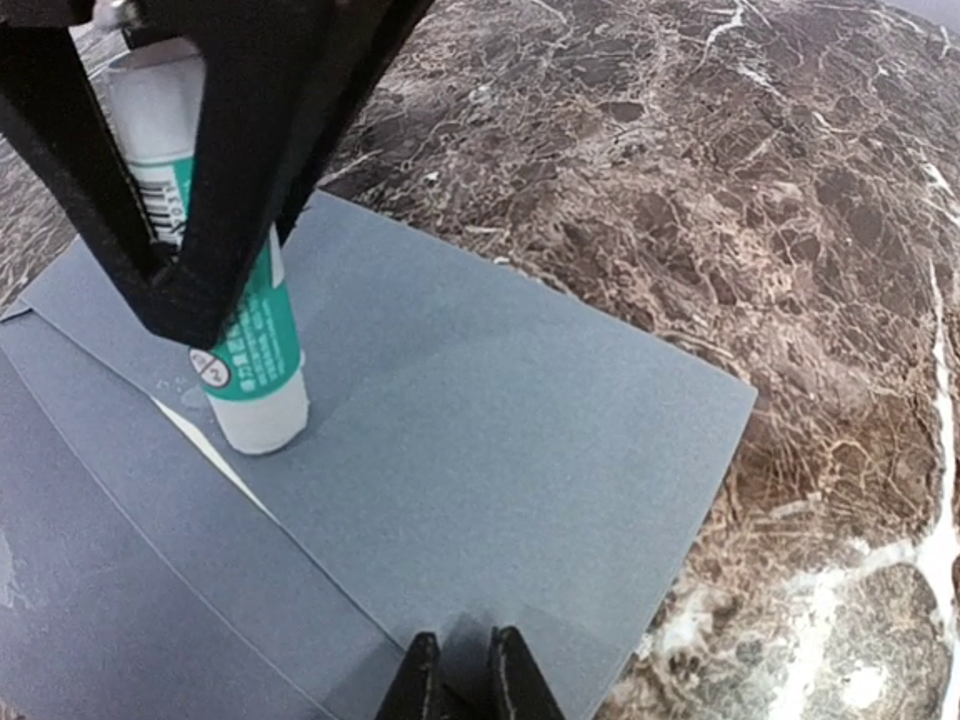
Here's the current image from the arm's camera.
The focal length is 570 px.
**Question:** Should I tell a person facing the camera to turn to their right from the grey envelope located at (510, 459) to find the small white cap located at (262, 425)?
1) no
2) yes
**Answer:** 2

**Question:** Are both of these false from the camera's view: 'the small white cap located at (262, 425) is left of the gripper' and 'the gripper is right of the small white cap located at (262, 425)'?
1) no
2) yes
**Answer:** 1

